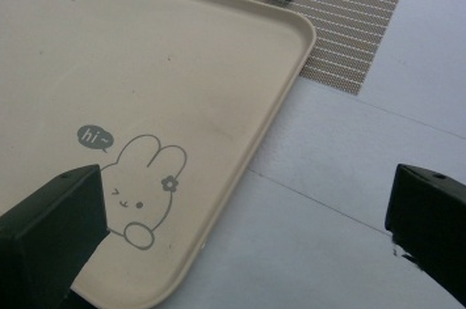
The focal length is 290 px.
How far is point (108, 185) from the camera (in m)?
0.195
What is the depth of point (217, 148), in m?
0.203
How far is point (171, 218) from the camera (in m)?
0.181
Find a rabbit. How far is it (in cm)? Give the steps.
Pixel: (141, 190)
Edges: (117, 233), (158, 140)
Size in the image = √((158 − 117)² + (233 − 140)²) = 102 px
True size ≈ 7.0 cm
Depth = focal length × true size ÷ size in the image = 290 × 7.0 ÷ 102 = 19.9 cm
